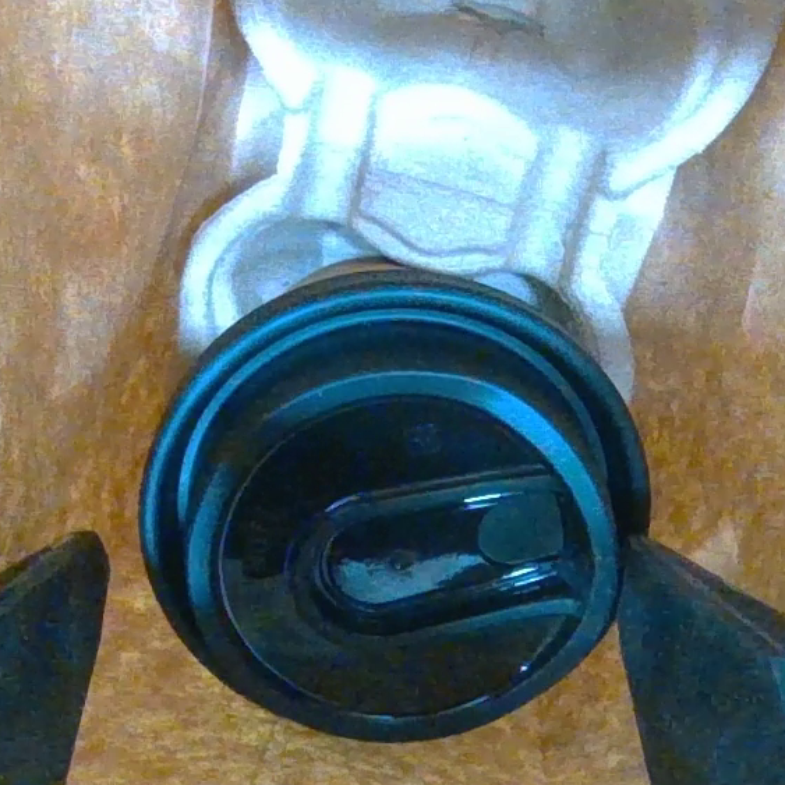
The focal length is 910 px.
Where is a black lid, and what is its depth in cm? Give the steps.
Pixel: (399, 491)
Opposite edges: (165, 423), (618, 585)
Apparent span = √((618 − 165)² + (585 − 423)²) = 481 px
True span ≈ 7.6 cm
Depth = focal length × true span / apparent span = 910 × 7.6 / 481 = 14.4 cm
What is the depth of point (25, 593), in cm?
11.6
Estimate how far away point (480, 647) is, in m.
0.15
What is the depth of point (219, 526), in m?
0.14
